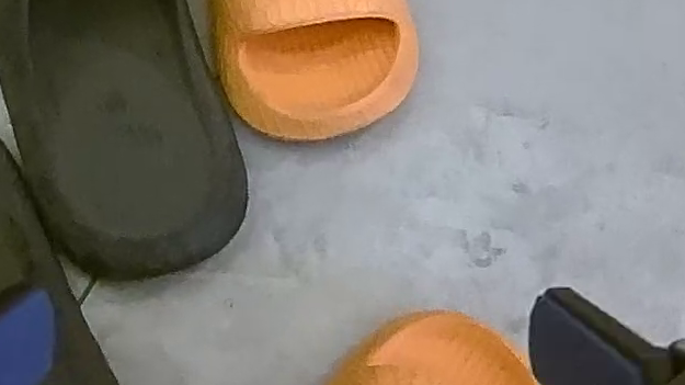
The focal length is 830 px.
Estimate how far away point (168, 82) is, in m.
0.390
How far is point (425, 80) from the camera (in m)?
0.430
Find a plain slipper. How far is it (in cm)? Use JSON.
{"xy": [123, 134], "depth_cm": 37.0}
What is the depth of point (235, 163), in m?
0.371
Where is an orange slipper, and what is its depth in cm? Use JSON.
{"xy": [311, 25], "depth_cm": 41.3}
